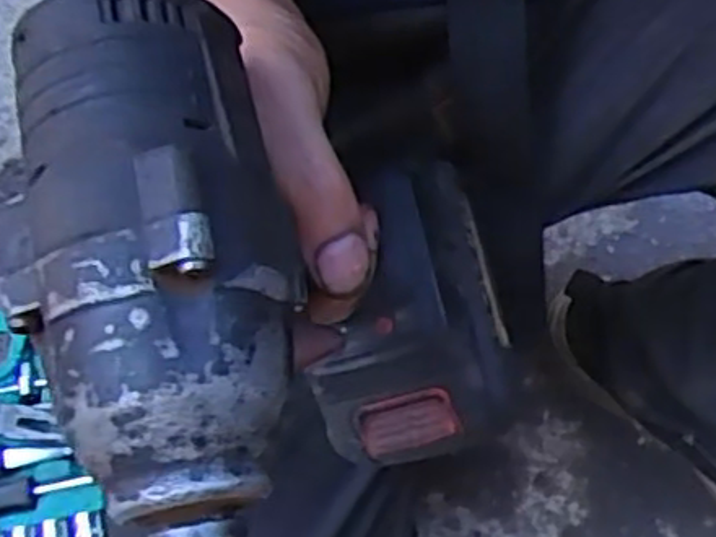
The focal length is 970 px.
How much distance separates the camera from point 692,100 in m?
0.396

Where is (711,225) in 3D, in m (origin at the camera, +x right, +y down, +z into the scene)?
(0.277, -0.034, 0.744)

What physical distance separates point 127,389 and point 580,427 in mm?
529

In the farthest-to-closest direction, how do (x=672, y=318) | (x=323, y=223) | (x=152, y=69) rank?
(x=672, y=318) > (x=323, y=223) > (x=152, y=69)

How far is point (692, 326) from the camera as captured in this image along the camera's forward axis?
1.743ft

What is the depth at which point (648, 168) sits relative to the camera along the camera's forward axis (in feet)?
1.354

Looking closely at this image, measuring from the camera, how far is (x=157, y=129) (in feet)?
0.736

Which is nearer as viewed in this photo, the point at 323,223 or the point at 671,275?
the point at 323,223

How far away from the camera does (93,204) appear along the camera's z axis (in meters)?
0.218

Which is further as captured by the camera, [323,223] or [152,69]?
[323,223]

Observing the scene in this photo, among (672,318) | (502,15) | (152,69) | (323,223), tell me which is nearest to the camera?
(152,69)

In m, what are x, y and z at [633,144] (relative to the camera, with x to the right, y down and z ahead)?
(0.118, -0.053, 0.413)

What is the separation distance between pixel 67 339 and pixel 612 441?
0.540 m

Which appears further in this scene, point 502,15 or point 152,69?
point 502,15

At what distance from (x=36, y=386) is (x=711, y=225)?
516mm

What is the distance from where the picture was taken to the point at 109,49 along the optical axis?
230mm

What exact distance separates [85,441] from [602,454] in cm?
52.9

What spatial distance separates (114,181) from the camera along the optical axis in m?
0.218

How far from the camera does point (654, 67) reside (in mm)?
406

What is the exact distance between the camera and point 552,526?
65.7 cm

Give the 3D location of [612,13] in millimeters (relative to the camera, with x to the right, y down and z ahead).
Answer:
(111, -110, 422)

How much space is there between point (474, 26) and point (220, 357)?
238 millimetres
